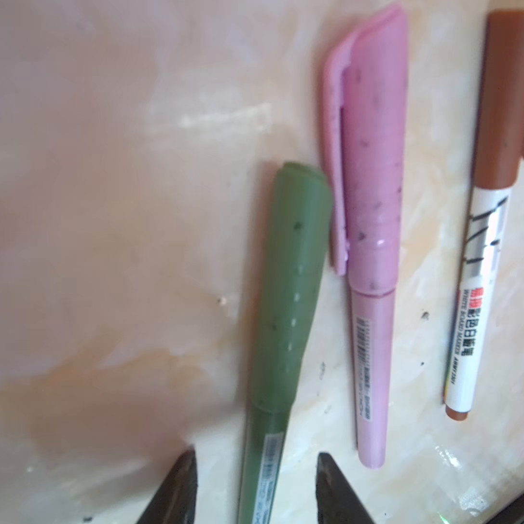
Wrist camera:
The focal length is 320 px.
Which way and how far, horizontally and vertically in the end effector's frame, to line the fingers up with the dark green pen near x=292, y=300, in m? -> right by 0.010 and up by 0.050
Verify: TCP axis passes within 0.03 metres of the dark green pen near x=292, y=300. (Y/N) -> N
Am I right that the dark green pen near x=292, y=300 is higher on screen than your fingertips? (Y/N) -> Y
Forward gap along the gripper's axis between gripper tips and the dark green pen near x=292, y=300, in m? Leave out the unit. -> 0.005
